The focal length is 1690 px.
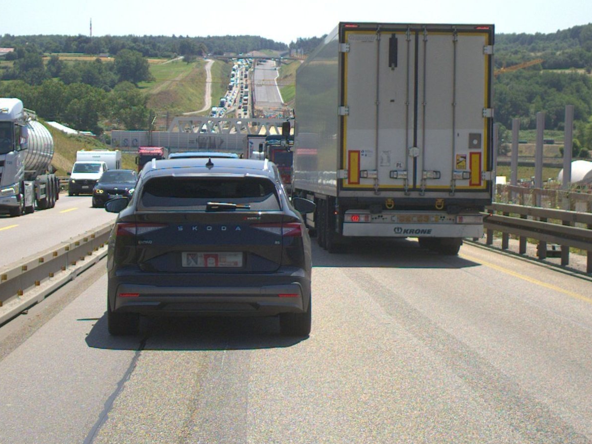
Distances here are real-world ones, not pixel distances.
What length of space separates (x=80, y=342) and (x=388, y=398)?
4255mm

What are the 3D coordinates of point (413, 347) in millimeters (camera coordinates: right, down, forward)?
(1020, 1078, 14732)

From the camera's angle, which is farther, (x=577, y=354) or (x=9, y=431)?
(x=577, y=354)

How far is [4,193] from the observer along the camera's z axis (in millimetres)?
51510

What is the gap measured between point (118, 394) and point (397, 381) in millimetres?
2158

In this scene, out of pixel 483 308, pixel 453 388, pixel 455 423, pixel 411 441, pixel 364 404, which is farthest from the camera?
pixel 483 308

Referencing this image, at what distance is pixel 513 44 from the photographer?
27.9 meters

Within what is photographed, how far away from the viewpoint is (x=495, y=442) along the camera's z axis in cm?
963

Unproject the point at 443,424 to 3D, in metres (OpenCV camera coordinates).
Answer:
(0.89, 1.22, 10.33)

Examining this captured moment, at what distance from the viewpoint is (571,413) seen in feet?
35.6

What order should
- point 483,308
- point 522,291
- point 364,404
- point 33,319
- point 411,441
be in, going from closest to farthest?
1. point 411,441
2. point 364,404
3. point 33,319
4. point 483,308
5. point 522,291

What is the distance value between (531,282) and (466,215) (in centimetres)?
421

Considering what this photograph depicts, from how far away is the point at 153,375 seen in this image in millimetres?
12437

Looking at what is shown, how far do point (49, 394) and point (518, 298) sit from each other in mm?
10320

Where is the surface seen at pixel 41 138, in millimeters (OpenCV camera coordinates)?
(-7908, -2558, 52184)

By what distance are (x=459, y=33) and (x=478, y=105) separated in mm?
1209

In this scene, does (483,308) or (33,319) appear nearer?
(33,319)

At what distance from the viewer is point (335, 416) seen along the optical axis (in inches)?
410

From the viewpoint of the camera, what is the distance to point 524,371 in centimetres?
1309

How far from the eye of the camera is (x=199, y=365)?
13.2m

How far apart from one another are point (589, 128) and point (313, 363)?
132 ft

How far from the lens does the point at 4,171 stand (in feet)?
169

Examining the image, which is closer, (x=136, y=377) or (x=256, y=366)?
(x=136, y=377)
